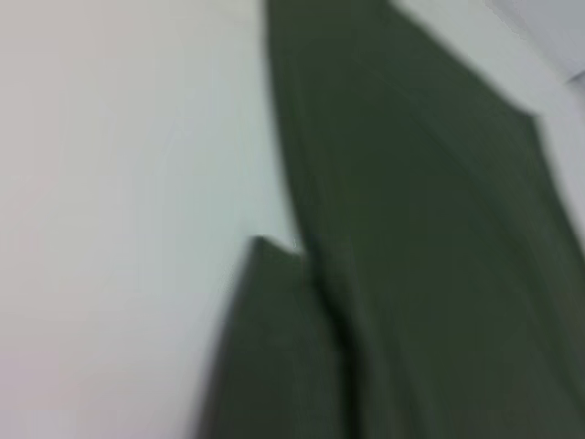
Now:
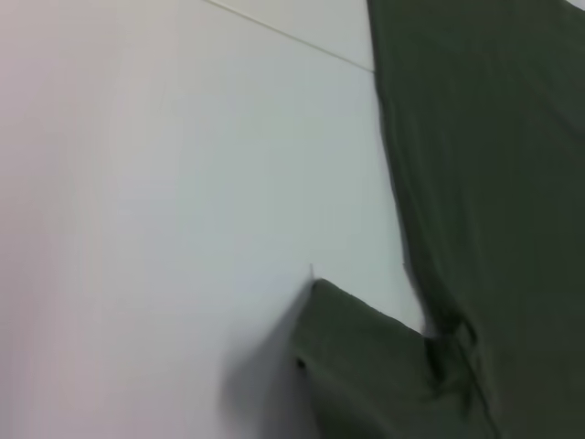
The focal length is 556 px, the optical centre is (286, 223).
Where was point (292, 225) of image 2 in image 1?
[181, 146]
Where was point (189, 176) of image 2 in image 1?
[81, 73]
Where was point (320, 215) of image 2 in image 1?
[210, 144]
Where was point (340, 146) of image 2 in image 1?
[236, 92]
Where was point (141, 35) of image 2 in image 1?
out of view
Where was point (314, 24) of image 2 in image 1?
out of view
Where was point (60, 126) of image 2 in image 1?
out of view
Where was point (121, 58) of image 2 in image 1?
out of view
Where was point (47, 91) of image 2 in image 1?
out of view
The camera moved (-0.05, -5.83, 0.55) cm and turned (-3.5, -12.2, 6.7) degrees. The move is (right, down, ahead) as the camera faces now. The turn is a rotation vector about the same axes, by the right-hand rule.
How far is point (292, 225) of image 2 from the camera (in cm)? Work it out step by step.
In image 1: (181, 146)
Lens distortion: small
Corrected for the turn = (181, 146) rotated by (3.5, 12.2, -6.7) degrees = (290, 119)
Disparity in y = 119 - 225 = -106 px
Pixels from centre = 119 - 223 = -104 px
Depth = (focal length * move down - pixels from centre * move ahead) / disparity = (556 * (-5.83) - (-104) * 0.55) / (-106) = (-3241.48 - (-57.2)) / (-106) = -3184.28 / (-106) = 30.0 cm
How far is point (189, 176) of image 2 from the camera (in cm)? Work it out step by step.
In image 1: (81, 73)
Lens distortion: small
Corrected for the turn = (81, 73) rotated by (3.5, 12.2, -6.7) degrees = (188, 63)
Disparity in y = 63 - 176 = -113 px
Pixels from centre = 63 - 223 = -160 px
Depth = (focal length * move down - pixels from centre * move ahead) / disparity = (556 * (-5.83) - (-160) * 0.55) / (-113) = (-3241.48 - (-88)) / (-113) = -3153.48 / (-113) = 27.9 cm
